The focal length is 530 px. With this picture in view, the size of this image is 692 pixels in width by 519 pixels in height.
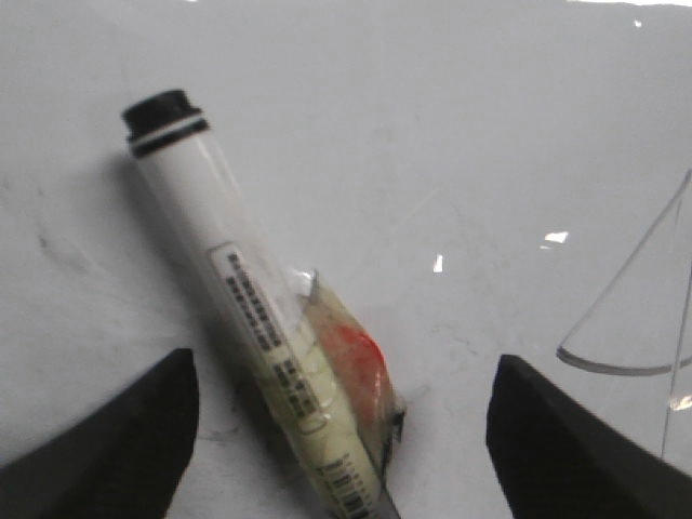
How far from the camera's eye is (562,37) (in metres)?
0.169

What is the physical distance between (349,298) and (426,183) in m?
0.039

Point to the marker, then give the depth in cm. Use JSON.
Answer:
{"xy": [216, 249], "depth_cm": 10.5}

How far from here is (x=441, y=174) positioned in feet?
0.500

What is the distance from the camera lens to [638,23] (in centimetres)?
18.3

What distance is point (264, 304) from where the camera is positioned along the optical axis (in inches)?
4.25

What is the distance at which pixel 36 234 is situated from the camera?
0.365 feet

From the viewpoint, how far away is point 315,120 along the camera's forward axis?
13.6 cm

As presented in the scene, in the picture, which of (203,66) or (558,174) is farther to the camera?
(558,174)

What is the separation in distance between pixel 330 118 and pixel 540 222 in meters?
0.077

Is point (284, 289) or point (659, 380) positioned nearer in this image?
point (284, 289)

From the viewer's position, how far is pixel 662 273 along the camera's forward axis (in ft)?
0.638

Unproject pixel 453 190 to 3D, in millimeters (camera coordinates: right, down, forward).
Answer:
(31, -14, 154)

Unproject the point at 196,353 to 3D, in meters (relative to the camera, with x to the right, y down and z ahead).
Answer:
(-0.036, 0.027, 0.126)

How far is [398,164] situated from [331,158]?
0.066 ft

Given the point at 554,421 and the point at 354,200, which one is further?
the point at 354,200

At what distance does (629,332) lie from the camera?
189 mm

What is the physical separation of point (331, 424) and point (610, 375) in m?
0.119
